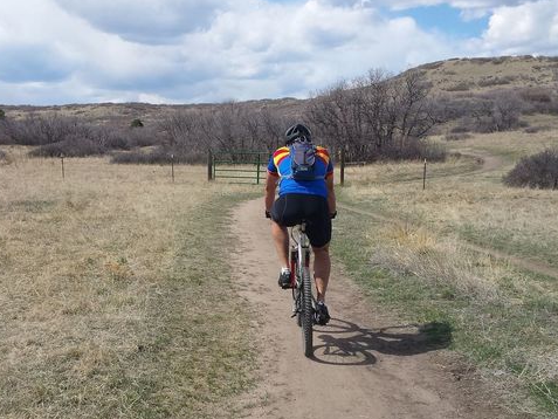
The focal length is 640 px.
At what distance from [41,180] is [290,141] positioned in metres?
19.8

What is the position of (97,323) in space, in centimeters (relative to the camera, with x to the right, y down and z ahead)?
(-178, 112, 613)

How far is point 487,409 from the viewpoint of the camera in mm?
4553

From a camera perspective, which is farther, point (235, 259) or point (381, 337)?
point (235, 259)

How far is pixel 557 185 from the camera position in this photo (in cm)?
2352

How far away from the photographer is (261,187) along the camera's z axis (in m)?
24.1

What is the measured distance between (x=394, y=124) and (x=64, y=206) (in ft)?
87.8

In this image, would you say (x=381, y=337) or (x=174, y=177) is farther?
(x=174, y=177)

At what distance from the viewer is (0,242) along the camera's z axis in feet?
33.4

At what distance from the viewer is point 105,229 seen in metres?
11.9

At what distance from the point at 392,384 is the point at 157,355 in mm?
1981

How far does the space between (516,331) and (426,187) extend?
16888 millimetres

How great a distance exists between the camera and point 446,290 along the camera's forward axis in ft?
24.8

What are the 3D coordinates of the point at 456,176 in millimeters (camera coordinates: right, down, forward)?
(7864, -1472, 28639)

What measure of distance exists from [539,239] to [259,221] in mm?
5741

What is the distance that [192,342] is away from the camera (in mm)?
5841

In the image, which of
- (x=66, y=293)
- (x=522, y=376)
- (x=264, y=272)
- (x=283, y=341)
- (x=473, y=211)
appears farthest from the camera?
(x=473, y=211)

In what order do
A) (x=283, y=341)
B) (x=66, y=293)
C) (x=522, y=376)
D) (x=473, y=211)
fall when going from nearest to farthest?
1. (x=522, y=376)
2. (x=283, y=341)
3. (x=66, y=293)
4. (x=473, y=211)

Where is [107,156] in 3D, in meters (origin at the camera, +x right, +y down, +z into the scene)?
(-12.43, -3.85, 45.48)

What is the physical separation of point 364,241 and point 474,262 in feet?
7.99

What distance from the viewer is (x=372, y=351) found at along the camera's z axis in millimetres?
5734

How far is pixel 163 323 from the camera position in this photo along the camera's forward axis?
6.28 meters

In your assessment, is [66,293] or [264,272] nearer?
[66,293]
